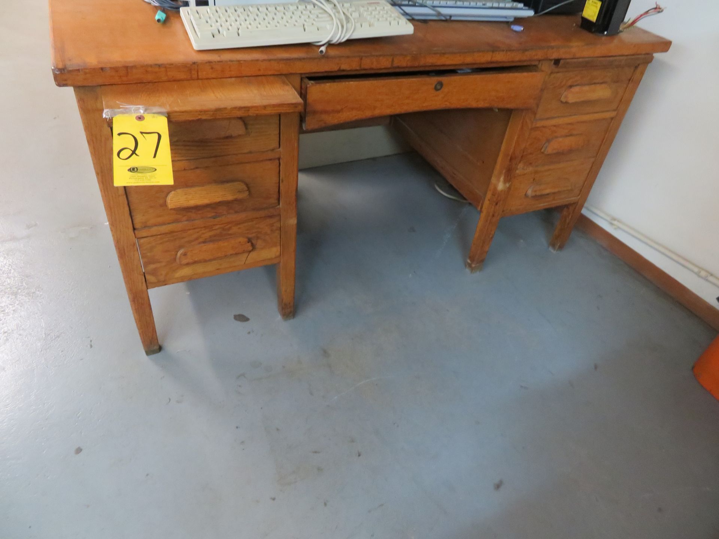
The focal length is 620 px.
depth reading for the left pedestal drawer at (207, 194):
1.35 m
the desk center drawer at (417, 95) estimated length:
0.53 m
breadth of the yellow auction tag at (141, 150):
0.10 m
